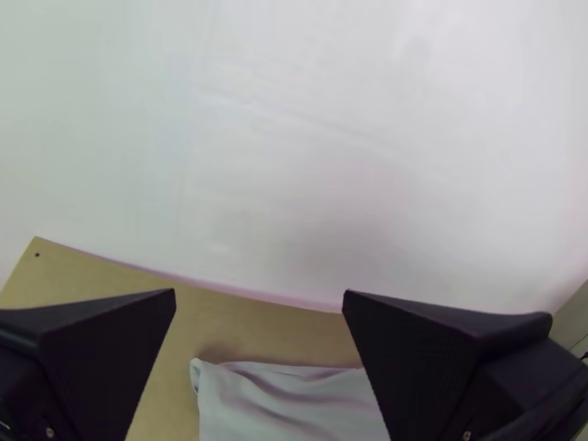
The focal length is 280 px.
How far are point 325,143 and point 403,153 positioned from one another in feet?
0.24

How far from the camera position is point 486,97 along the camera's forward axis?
0.19 metres

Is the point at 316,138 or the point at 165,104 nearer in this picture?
the point at 165,104

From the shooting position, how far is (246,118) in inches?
8.01

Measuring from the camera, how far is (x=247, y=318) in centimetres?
32.6

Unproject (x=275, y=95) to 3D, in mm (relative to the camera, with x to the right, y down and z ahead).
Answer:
(-12, -92, 193)

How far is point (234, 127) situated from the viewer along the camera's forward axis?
207 mm

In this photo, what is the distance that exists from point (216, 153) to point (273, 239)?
113mm

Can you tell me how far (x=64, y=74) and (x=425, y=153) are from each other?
323mm

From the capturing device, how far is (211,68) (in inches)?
6.82

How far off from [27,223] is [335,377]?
1.480 ft

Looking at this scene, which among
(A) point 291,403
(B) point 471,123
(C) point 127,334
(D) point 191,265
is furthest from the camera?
(D) point 191,265

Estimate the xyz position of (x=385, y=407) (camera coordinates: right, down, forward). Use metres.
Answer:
(0.030, 0.058, 0.071)

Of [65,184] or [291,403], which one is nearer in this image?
[65,184]

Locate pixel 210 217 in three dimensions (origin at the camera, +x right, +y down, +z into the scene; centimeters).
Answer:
(-8.1, -0.3, 26.7)

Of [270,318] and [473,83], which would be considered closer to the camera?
[473,83]

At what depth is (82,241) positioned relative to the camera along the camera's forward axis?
27.7cm

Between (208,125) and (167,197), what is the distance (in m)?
0.09

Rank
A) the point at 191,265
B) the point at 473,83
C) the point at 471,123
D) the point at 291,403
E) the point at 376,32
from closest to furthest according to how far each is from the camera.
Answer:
the point at 376,32
the point at 473,83
the point at 471,123
the point at 291,403
the point at 191,265

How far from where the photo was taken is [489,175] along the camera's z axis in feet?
0.82

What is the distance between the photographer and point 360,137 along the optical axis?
0.22 metres

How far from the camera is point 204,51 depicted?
0.537ft

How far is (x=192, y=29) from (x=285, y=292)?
311 millimetres
